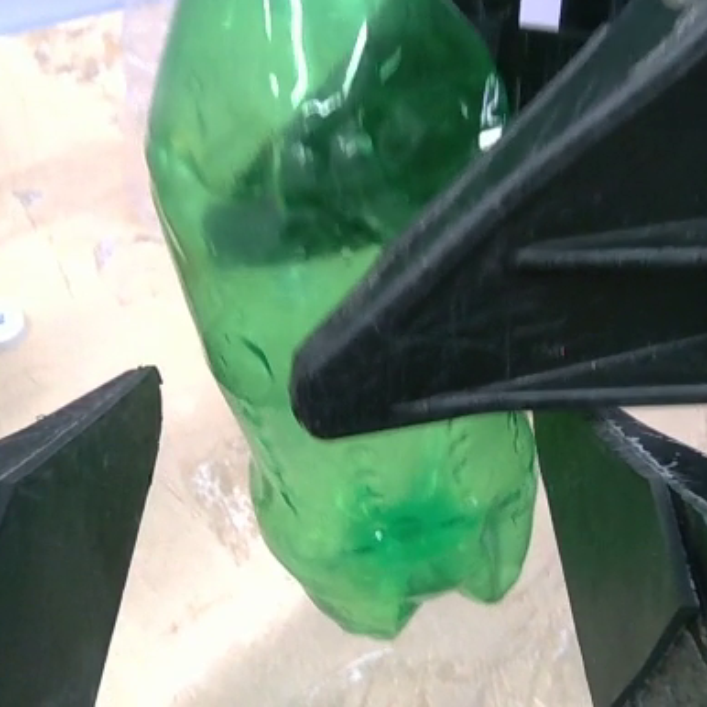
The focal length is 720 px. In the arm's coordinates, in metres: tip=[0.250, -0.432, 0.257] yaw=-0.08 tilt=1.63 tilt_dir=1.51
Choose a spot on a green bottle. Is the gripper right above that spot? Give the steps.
Green bottle: pixel (328, 92)
Going straight down, the gripper lands at: (344, 391)
Offset right in the picture ~ -0.016 m
Offset up in the picture ~ 0.001 m
Picture right, in the arm's axes = (cos(yaw), sin(yaw)) = (cos(-0.08), sin(-0.08)) = (0.997, -0.080)
Picture up, in the arm's axes = (-sin(yaw), cos(yaw)) = (0.080, 0.997)
Move = offset right * picture right + offset up * picture up = -0.016 * (0.997, -0.080) + 0.001 * (0.080, 0.997) = (-0.016, 0.002) m
Target = tip + move = (0.250, -0.432) + (-0.016, 0.002) = (0.234, -0.430) m
Distance to move = sqrt((-0.016)**2 + 0.002**2) = 0.016 m
Lined up (within 0.02 m)? 0.016 < 0.02, so yes
